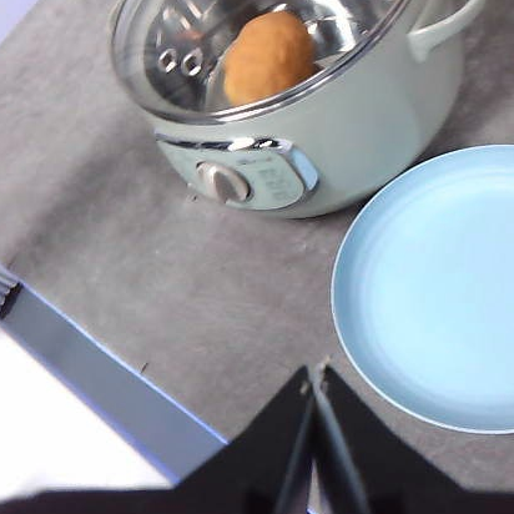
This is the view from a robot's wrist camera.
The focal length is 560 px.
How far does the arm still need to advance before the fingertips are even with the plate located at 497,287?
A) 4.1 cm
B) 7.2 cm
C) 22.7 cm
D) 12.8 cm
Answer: C) 22.7 cm
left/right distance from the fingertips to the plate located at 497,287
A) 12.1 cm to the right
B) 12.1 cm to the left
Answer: A) 12.1 cm to the right
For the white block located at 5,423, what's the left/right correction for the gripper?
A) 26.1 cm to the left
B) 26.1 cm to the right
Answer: A) 26.1 cm to the left
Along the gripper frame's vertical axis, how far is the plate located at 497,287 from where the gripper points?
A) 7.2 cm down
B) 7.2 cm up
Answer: A) 7.2 cm down
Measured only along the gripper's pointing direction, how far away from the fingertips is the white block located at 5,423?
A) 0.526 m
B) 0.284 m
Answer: B) 0.284 m
